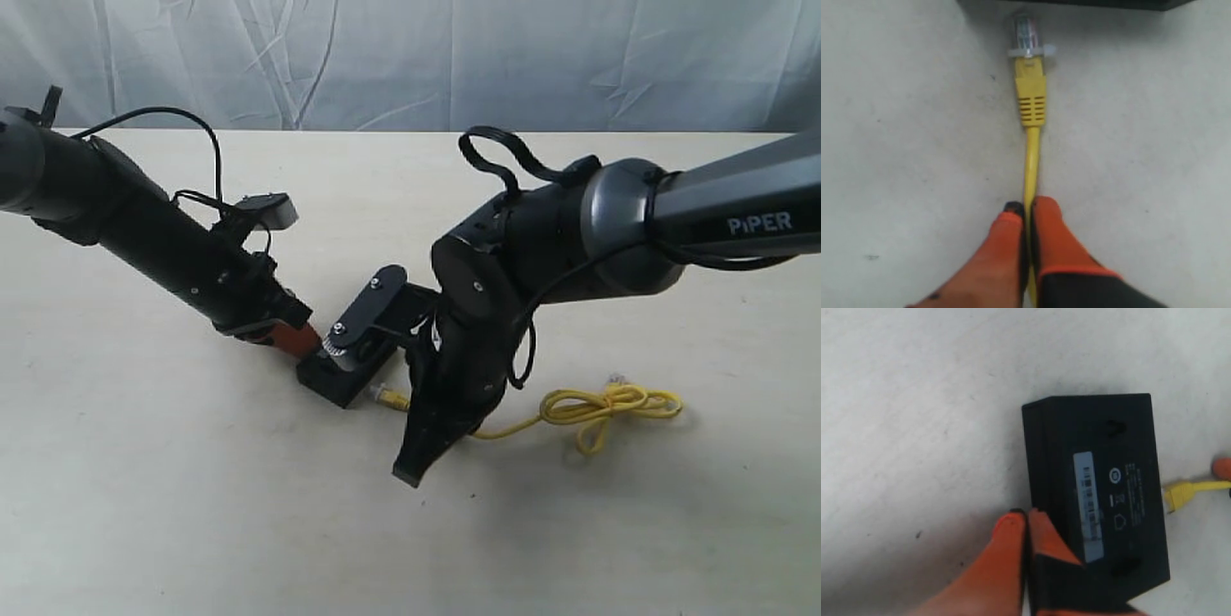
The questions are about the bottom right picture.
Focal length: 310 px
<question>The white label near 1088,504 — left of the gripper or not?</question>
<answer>no</answer>
